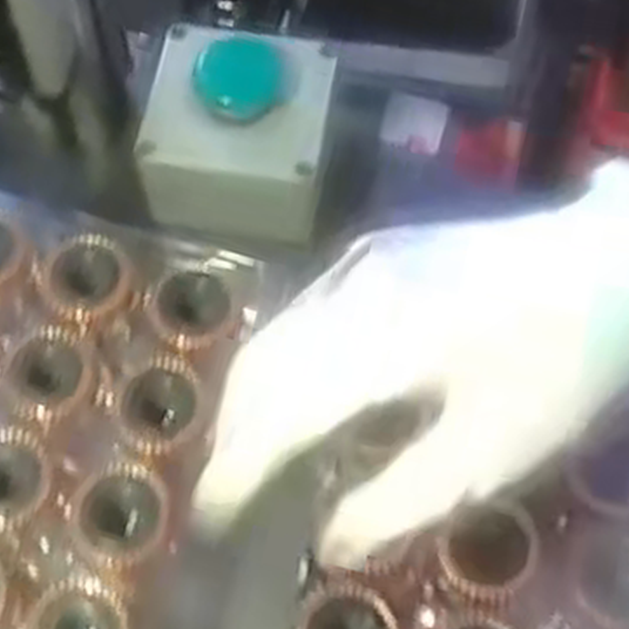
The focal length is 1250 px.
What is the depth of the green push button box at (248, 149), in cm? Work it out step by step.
Edges: (247, 32), (218, 242)
Real size ≈ 9.4 cm
Apparent size = √((247 - 218)² + (242 - 32)²) = 212 px
Depth = focal length · real size / apparent size = 1250 · 9.4 / 212 = 55.4 cm
